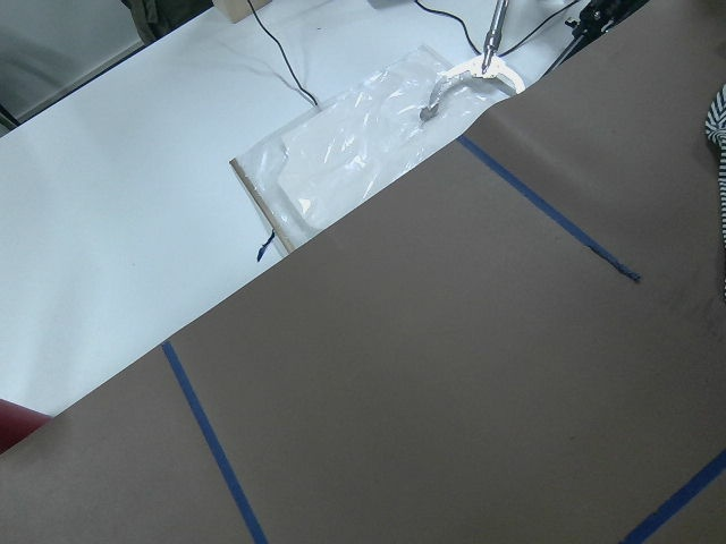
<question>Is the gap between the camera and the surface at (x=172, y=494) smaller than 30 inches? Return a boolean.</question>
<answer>true</answer>
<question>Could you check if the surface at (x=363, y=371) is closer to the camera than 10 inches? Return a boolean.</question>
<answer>false</answer>
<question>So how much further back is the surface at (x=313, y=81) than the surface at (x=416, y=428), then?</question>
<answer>16.1 inches</answer>
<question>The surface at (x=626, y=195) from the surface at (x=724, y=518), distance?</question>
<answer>11.8 inches</answer>
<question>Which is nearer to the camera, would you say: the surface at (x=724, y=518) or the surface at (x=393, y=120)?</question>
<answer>the surface at (x=724, y=518)</answer>
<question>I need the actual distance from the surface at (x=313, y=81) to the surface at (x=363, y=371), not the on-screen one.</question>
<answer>22.2 inches</answer>
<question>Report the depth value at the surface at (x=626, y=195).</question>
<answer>21.0 inches</answer>
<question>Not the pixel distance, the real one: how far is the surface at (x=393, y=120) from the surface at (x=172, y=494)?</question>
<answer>22.7 inches</answer>
